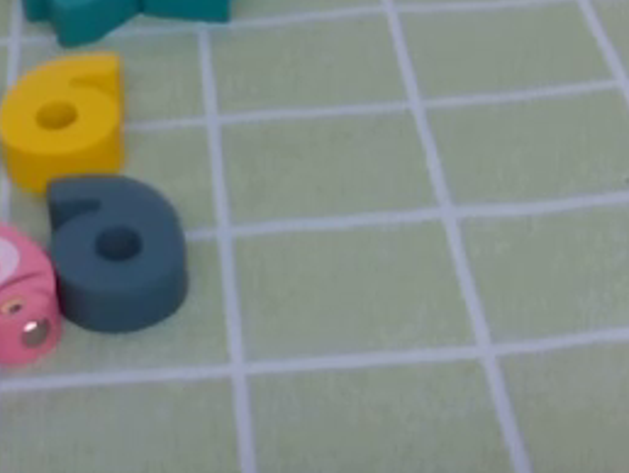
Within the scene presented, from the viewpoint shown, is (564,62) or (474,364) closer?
(474,364)

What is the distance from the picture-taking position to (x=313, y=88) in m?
0.378

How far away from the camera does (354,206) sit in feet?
1.131

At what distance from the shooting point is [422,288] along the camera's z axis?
12.77 inches

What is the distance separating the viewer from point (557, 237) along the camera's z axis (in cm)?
33.8

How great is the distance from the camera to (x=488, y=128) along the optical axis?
0.367 m

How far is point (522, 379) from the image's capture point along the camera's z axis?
30.5 centimetres

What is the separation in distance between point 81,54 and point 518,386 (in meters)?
0.154

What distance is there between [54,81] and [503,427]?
0.461 ft

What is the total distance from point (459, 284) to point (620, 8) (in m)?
0.120

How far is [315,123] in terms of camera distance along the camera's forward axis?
0.368m

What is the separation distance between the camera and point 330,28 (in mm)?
399

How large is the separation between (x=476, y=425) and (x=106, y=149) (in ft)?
0.360

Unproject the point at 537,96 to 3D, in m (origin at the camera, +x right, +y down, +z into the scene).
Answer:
(0.056, -0.035, 0.378)

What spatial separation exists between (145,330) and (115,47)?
0.346ft

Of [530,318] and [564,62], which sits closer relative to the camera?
[530,318]

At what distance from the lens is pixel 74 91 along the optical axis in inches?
13.99

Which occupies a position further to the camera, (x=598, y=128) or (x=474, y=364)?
(x=598, y=128)

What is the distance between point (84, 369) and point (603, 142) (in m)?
0.141

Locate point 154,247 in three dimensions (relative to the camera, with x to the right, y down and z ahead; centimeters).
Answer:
(-3.4, 0.2, 31.4)

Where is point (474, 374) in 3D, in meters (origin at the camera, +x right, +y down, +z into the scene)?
(0.032, 0.028, 0.306)
